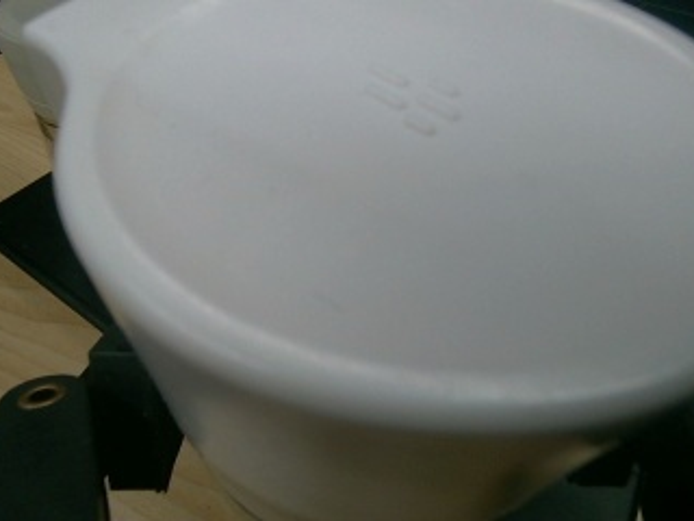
[request] please estimate depth for the spot at pixel x=55, y=244
[reply] 275 mm.
[request] Which is more close to camera, the spot at pixel x=57, y=463 or the spot at pixel x=70, y=311?
[reply] The spot at pixel x=57, y=463.
[request] I need to know: is the spot at pixel x=20, y=142 over 660 mm from the camera?
[reply] No.
[request] Would you say the spot at pixel x=68, y=300 lies more than 100 mm from where the camera is?
[reply] Yes.
[request] What's farther from the viewpoint: the spot at pixel x=63, y=335 or the spot at pixel x=48, y=207?
[reply] The spot at pixel x=48, y=207.
[request] Determine the distance from the spot at pixel x=48, y=207 to the spot at pixel x=55, y=244.
[reply] 35 mm.
